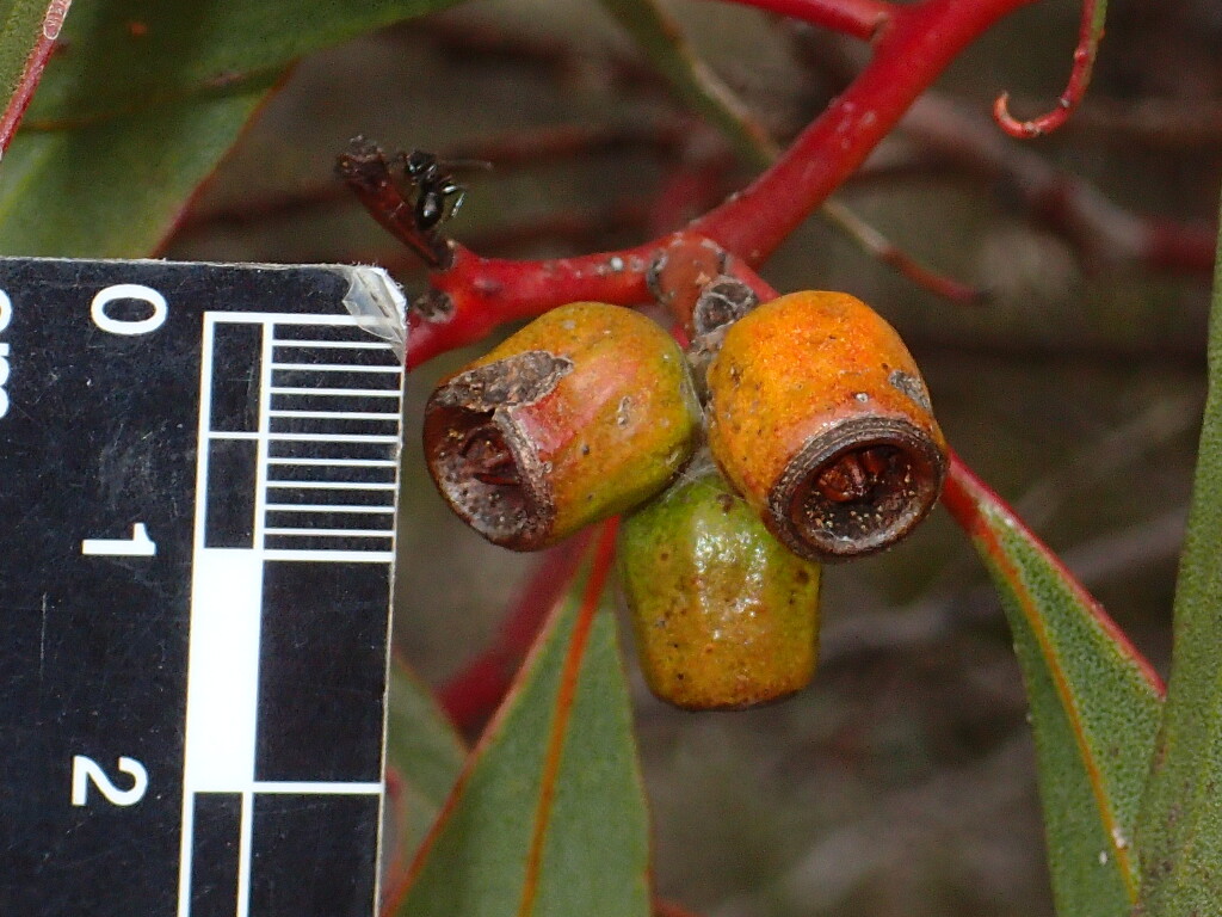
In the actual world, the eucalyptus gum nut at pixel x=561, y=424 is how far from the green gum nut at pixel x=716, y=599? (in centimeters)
1.0 cm
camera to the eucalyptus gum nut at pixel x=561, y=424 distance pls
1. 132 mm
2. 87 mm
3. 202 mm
2
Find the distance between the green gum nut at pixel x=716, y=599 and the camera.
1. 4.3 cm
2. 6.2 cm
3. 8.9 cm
3
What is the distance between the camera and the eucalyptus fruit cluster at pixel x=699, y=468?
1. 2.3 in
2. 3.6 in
2
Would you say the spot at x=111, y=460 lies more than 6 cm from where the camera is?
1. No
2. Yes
2
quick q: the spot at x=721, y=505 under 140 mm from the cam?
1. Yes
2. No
1
